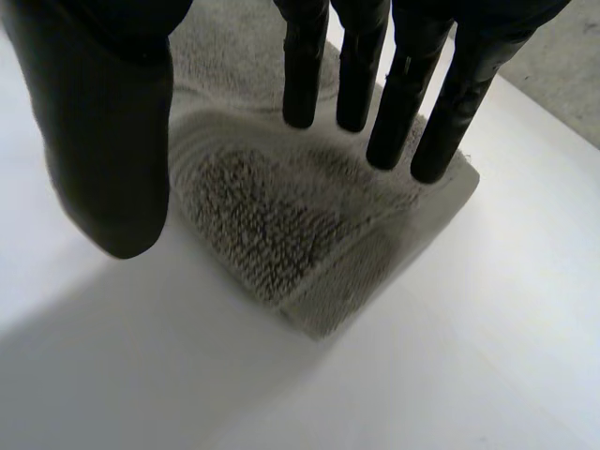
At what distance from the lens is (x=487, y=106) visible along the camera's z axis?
0.421m

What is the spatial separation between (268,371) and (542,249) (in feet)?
0.705

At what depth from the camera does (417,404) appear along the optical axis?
0.155m

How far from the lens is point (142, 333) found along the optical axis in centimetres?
13.3

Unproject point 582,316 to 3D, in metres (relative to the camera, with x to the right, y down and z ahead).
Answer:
(0.177, 0.059, 0.227)

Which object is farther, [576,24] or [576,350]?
[576,24]

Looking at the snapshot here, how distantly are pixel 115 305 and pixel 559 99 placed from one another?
656 millimetres

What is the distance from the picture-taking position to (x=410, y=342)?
0.552ft

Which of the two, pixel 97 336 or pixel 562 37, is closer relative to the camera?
pixel 97 336

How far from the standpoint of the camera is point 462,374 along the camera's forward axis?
17.0 centimetres

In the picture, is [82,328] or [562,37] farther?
[562,37]

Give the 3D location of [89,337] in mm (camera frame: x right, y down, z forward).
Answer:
(-71, 40, 126)

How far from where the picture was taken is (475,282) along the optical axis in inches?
7.94

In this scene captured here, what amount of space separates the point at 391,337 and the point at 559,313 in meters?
0.126

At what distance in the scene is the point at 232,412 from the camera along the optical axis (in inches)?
5.11

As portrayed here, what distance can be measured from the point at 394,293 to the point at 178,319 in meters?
0.099

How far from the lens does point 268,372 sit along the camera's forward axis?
0.463 ft

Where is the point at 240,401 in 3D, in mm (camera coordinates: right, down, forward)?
(-20, 65, 133)

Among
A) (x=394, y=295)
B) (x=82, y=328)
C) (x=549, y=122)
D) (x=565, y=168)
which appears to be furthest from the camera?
(x=549, y=122)

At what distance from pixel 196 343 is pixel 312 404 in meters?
0.050

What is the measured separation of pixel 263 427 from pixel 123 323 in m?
0.063

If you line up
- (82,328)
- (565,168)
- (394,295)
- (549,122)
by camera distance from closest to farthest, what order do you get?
1. (82,328)
2. (394,295)
3. (565,168)
4. (549,122)

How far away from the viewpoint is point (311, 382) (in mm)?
145
